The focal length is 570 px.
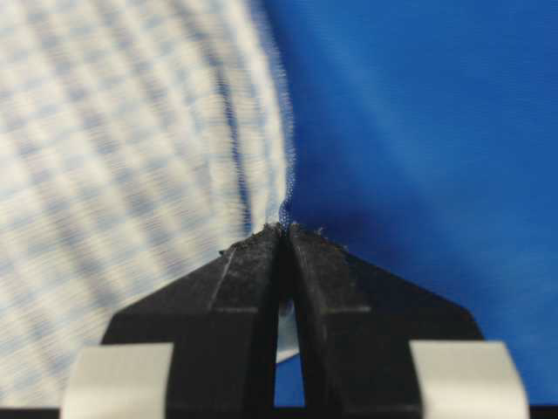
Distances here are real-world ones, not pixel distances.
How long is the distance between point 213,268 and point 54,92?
12.2 cm

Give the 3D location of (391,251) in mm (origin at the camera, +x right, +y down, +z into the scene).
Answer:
(41, 12, 198)

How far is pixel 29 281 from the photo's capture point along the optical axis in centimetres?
18.3

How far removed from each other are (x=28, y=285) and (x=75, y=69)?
7.8 centimetres

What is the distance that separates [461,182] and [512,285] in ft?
0.132

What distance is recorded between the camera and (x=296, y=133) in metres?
0.210

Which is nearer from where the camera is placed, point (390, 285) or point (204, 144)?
point (390, 285)

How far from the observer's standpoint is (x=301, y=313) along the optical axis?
4.90 inches

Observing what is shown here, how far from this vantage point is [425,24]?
220mm

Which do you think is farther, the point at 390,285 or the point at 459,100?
the point at 459,100

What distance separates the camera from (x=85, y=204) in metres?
0.187

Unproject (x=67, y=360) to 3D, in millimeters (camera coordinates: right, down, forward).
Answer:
(-65, 45, 178)

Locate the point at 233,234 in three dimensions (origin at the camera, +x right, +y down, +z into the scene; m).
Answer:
(-0.014, 0.005, 0.185)

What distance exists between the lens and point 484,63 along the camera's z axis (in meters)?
0.215

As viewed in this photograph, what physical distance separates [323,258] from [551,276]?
114 mm

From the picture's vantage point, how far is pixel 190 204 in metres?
0.188

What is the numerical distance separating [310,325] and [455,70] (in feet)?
0.477

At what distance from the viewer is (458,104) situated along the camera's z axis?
21.2 cm

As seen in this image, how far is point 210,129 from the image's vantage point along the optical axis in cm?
18.9

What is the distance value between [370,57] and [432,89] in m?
0.027

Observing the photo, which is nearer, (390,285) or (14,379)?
(390,285)
